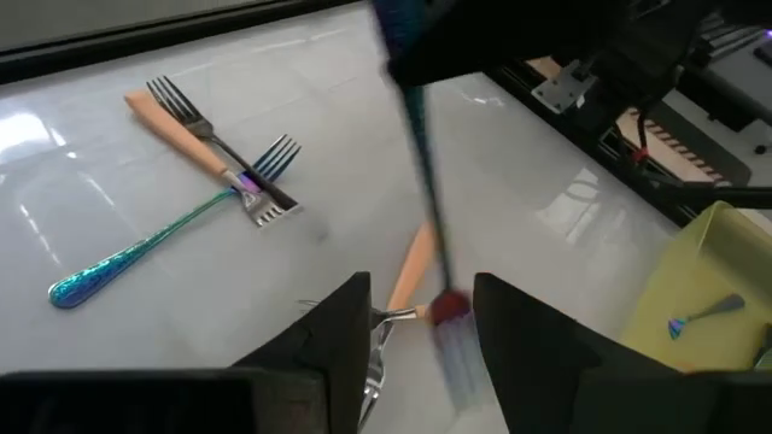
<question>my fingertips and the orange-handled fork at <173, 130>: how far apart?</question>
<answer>Roughly 31.0 cm.</answer>
